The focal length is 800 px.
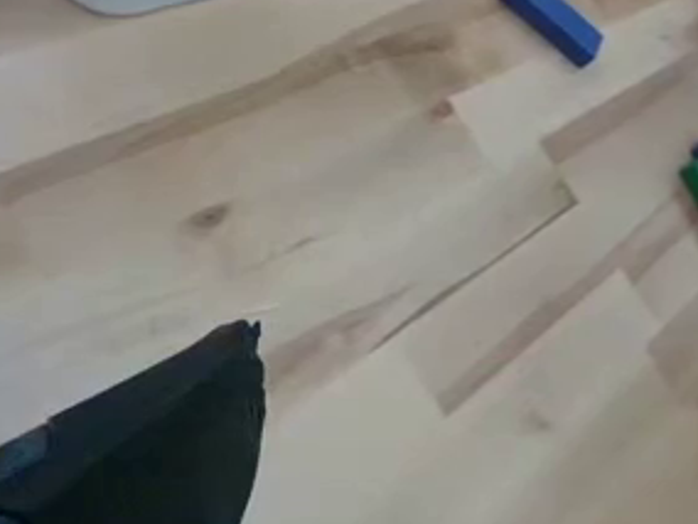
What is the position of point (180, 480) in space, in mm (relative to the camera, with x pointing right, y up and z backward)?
(-16, -22, -85)

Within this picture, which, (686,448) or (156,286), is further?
(686,448)

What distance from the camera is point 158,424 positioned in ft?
0.265

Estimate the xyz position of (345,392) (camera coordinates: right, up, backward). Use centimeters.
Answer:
(0.0, -5.4, -34.1)

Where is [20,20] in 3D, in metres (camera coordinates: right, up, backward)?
(-0.127, 0.095, -0.333)

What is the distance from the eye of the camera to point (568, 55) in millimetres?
481

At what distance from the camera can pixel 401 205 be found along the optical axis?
0.387 m

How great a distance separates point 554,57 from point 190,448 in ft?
1.450

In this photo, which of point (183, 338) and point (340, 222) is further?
point (340, 222)

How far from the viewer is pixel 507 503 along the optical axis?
357mm

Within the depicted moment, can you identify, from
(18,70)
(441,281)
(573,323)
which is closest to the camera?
(18,70)

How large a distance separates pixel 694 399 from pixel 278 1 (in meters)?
0.311

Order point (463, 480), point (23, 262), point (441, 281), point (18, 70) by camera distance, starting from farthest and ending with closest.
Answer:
1. point (441, 281)
2. point (463, 480)
3. point (18, 70)
4. point (23, 262)

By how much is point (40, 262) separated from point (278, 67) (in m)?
0.141

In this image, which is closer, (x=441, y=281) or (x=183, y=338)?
(x=183, y=338)

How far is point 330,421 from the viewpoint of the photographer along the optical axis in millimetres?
334

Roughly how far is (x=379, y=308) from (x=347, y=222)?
0.042 metres

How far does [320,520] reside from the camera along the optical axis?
1.044ft

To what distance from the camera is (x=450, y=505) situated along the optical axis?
34.4cm

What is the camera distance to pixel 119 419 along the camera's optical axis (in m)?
0.081

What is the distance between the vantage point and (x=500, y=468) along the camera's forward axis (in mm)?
361

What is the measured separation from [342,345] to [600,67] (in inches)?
10.81

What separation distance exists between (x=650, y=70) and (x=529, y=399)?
27.4 cm
